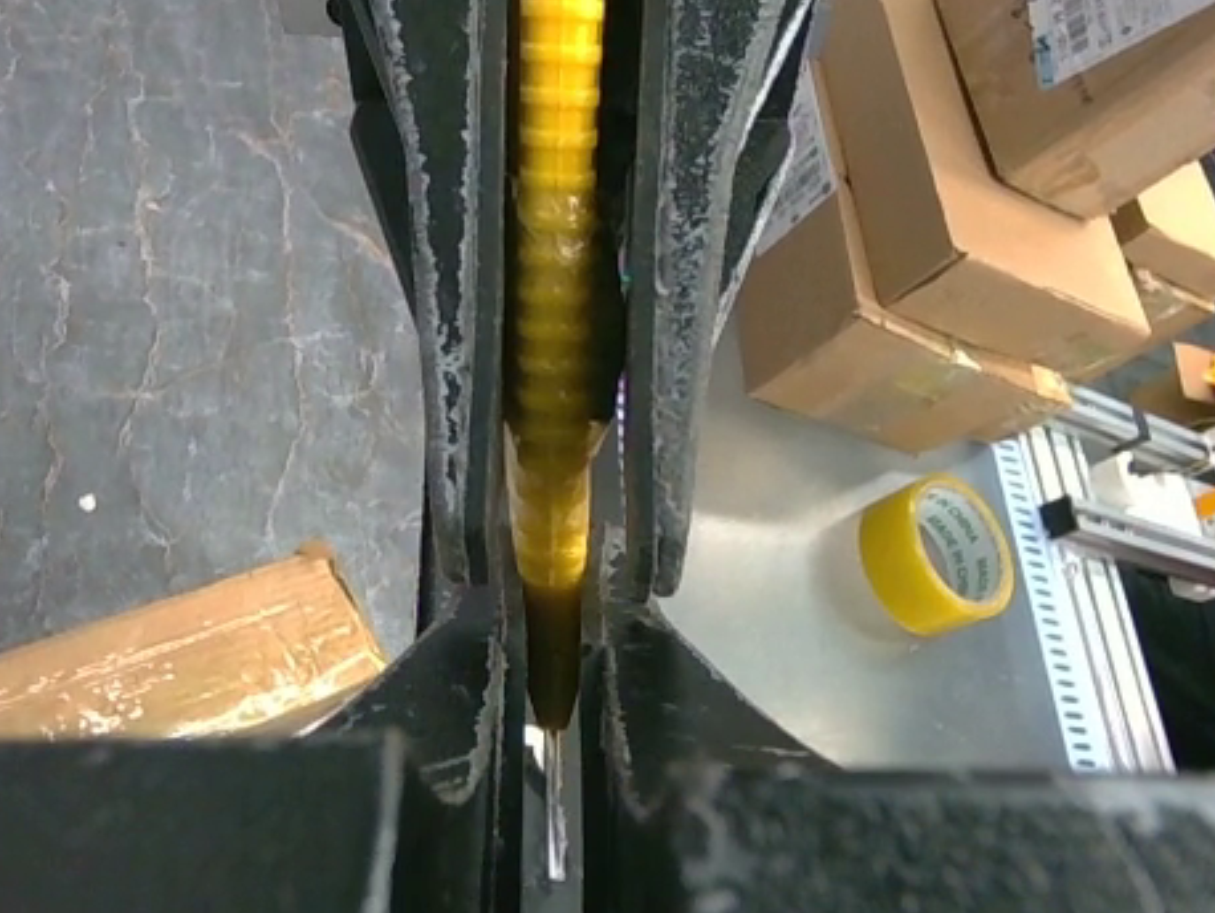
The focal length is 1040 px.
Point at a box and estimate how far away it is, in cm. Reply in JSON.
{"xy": [982, 264], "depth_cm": 57.4}
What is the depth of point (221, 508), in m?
0.460
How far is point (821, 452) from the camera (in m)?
0.691
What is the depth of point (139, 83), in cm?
53.4
